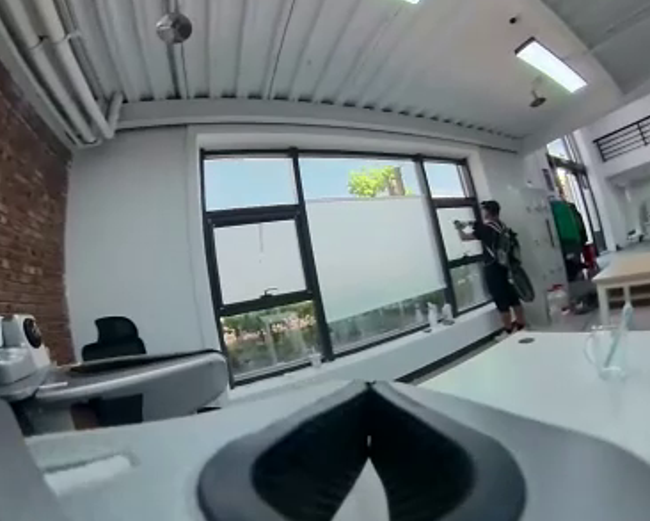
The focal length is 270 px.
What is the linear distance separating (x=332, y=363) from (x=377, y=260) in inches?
45.77

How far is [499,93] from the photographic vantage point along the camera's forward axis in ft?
7.712

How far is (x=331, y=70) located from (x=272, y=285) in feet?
6.403

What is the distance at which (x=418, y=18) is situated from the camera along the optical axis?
57.61 inches

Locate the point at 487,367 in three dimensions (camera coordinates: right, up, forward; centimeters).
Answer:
(45.4, -31.2, 65.2)

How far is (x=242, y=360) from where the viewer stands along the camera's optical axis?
2.286 m

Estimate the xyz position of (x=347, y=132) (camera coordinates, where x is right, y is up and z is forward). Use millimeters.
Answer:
(202, 1320, 2602)

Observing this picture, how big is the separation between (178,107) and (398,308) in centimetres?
288.8

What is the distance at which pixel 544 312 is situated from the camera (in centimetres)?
263.4

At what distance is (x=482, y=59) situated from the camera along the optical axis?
185.3cm

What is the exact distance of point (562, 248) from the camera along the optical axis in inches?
124.53

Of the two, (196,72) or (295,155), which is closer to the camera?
(196,72)

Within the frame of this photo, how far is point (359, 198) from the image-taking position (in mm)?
2893

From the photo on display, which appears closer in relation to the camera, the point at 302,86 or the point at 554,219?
the point at 302,86

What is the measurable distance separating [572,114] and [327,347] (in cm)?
445.4

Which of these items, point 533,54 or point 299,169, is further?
point 299,169

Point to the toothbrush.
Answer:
(620, 329)

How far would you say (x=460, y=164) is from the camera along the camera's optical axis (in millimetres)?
3479
